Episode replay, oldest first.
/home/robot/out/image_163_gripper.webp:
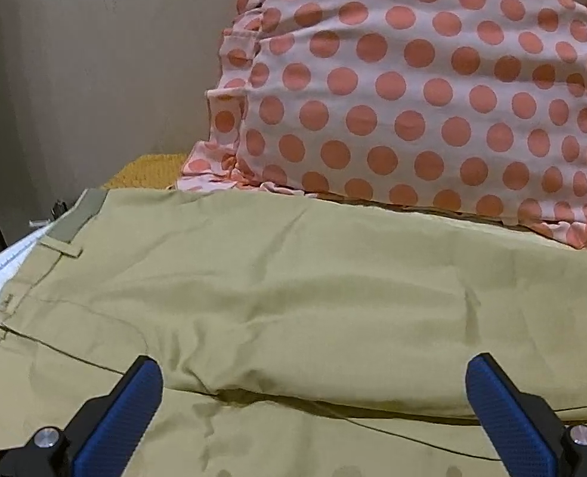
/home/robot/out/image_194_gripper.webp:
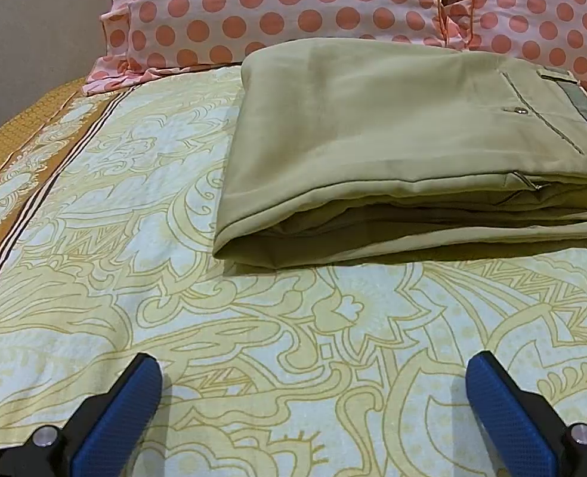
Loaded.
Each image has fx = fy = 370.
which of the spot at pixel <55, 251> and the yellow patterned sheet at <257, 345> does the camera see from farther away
The spot at pixel <55, 251>.
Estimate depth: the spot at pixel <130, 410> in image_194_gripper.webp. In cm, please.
The spot at pixel <130, 410> in image_194_gripper.webp sits about 8.2 centimetres away.
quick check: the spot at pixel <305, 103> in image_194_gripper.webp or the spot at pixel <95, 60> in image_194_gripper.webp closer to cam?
That would be the spot at pixel <305, 103> in image_194_gripper.webp.
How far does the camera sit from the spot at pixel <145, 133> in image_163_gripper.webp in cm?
47.9 centimetres, roughly.
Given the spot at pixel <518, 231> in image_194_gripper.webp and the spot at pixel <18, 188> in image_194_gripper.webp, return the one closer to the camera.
I'd say the spot at pixel <518, 231> in image_194_gripper.webp.
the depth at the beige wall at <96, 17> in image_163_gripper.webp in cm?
About 40.0 centimetres from the camera.
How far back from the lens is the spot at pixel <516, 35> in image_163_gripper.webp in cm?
It's roughly 24.1 centimetres from the lens.
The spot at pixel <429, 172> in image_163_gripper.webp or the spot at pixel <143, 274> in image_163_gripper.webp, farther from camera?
The spot at pixel <429, 172> in image_163_gripper.webp lies farther out.
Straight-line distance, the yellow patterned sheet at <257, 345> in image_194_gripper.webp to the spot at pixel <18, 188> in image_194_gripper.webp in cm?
It comes to 21.6 centimetres.
